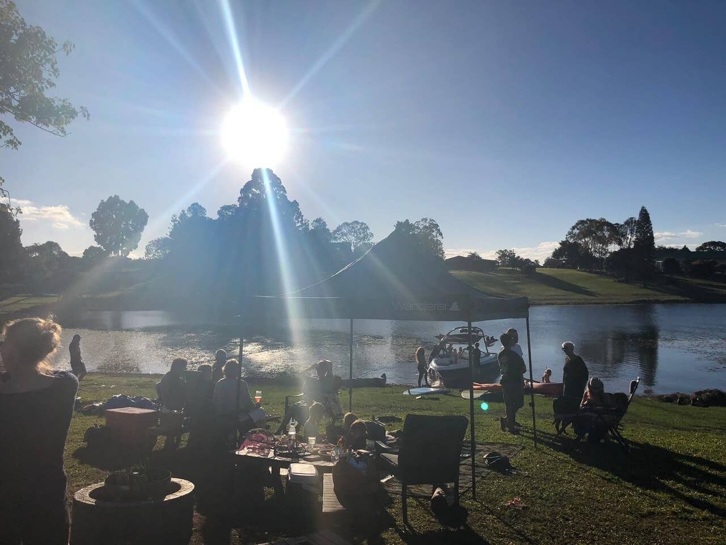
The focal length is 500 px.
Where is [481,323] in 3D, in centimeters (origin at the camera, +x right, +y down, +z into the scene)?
(1294, 553, 5459)

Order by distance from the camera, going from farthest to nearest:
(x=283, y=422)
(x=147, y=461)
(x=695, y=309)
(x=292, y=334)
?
(x=695, y=309), (x=292, y=334), (x=283, y=422), (x=147, y=461)

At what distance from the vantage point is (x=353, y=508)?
6.19 m

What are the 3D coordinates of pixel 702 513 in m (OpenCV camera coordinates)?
(4.30, 3.05, 6.35)

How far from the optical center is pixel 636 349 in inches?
1496

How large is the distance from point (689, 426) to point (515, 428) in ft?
19.8

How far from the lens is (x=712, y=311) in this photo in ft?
234

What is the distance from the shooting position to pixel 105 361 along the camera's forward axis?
102 feet

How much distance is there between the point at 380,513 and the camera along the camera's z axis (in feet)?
20.9

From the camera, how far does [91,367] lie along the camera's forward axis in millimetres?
29266

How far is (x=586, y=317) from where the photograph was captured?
64.6 meters

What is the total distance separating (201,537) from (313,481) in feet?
4.70

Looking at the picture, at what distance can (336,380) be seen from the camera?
11.8 m

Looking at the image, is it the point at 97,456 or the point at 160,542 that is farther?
the point at 97,456

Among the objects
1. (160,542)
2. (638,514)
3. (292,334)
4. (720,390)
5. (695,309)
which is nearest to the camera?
(160,542)

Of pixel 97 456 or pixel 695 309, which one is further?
pixel 695 309

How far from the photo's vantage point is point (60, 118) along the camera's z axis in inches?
549

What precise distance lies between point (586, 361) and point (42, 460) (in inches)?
1338

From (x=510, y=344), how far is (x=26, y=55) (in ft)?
46.8

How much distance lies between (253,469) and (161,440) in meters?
4.43

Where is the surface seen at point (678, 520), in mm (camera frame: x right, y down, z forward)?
(3857, 3038, 6137)

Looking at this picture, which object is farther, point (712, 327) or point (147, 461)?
point (712, 327)

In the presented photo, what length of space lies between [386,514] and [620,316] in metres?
66.8
